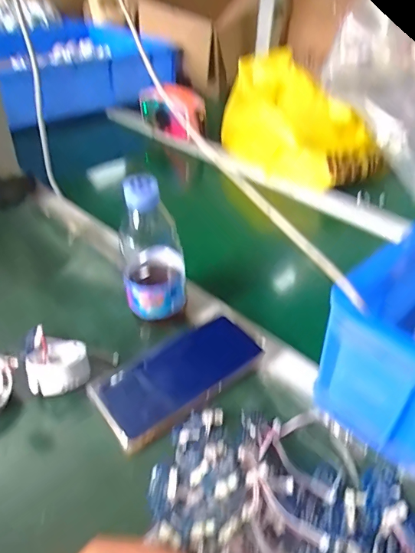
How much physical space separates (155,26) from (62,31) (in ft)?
1.91

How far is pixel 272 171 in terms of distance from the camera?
2.568 ft

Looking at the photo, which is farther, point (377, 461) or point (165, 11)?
point (165, 11)

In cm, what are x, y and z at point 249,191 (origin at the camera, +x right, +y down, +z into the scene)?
(3.5, -7.1, 36.2)

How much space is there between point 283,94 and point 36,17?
98.0cm

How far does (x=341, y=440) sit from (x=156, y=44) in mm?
1054

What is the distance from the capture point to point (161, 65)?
3.731ft

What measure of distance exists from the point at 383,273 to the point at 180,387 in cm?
23.7

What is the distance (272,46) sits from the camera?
3.582 feet

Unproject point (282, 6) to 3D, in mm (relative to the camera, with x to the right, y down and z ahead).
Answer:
(183, -653, 1056)

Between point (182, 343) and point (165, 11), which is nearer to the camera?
point (182, 343)

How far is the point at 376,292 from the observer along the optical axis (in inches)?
15.19

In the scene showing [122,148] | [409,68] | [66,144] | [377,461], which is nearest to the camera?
[377,461]

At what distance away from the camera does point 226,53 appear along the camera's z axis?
3.710 ft

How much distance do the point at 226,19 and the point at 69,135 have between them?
1.599 ft

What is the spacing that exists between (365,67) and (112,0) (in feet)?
3.83

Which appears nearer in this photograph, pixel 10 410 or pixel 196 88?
pixel 10 410

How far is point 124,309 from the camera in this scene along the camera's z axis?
0.49m

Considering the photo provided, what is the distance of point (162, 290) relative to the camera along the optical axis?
17.40 inches

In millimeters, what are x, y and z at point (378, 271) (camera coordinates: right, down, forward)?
(151, -4, 384)

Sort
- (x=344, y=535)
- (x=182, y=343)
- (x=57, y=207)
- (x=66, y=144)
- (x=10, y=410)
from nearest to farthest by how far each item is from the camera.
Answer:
(x=344, y=535) < (x=10, y=410) < (x=182, y=343) < (x=57, y=207) < (x=66, y=144)

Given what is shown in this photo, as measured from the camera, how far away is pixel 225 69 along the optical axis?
115.3 centimetres

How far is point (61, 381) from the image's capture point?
388 mm
